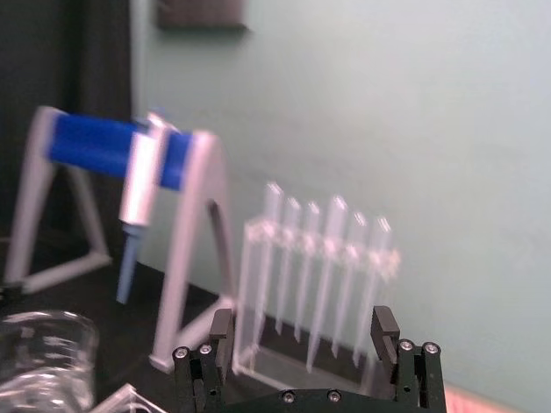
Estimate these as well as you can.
Q: How far does point 34,44 lie from the point of view of this shot? No need to be exact.
A: That's 751 mm.
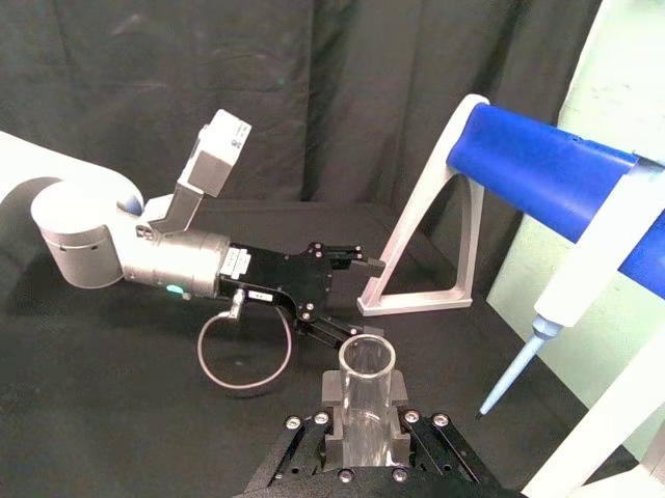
Q: How far does point 333,305 lie from the point of view of this shot? No need to be exact.
A: That's 541 mm.
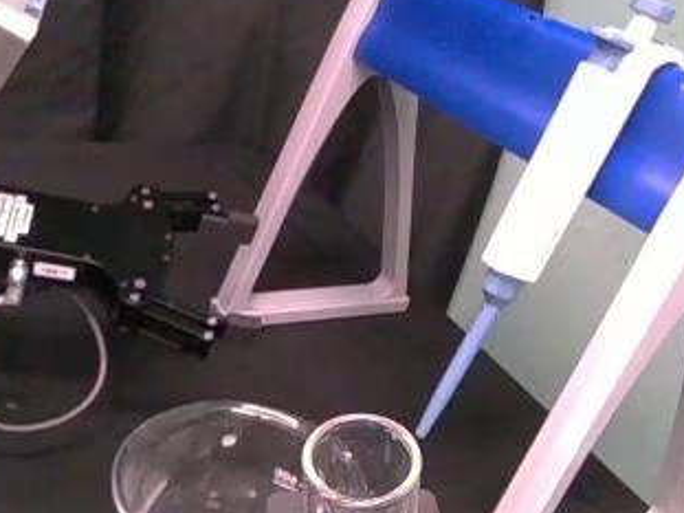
Q: How far does point 546,375 lie from the point of view of this shot? No need to be exact.
A: That's 1056 mm.
